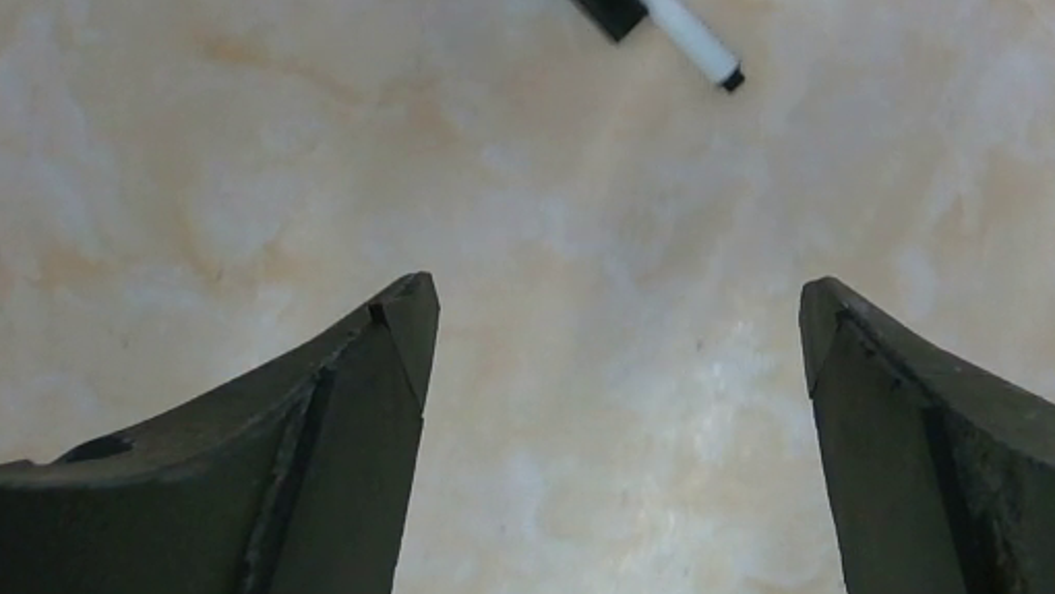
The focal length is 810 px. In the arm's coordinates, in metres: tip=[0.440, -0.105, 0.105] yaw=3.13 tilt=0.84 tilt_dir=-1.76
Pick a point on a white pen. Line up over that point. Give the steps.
White pen: pixel (685, 30)
Spot straight below the gripper: (571, 247)
Offset right in the image ≈ 0.030 m
Offset up in the image ≈ 0.061 m
Image right, in the arm's axes = (cos(yaw), sin(yaw)) = (cos(3.13), sin(3.13)) = (-1.000, 0.012)
Image up, in the arm's axes = (-sin(yaw), cos(yaw)) = (-0.012, -1.000)
Move = offset right × image right + offset up × image up = 0.030 × (-1.000, 0.012) + 0.061 × (-0.012, -1.000) = (-0.031, -0.061) m
Target = tip + move = (0.440, -0.105) + (-0.031, -0.061) = (0.409, -0.166) m
Length of the move = √((-0.031)² + (-0.061)²) = 0.068 m
Already lined up (within 0.02 m)? 0.068 ≥ 0.02, so no
